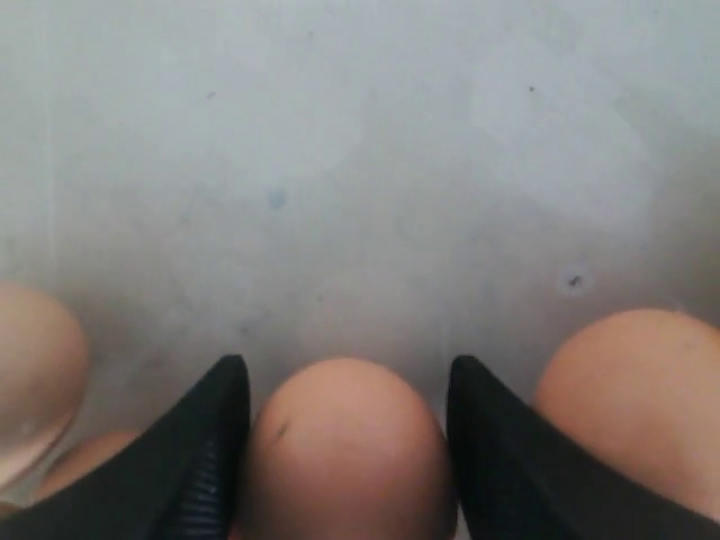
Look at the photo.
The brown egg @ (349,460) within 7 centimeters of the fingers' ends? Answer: yes
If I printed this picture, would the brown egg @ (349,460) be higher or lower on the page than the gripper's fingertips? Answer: lower
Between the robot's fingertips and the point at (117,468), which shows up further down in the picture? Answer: the point at (117,468)
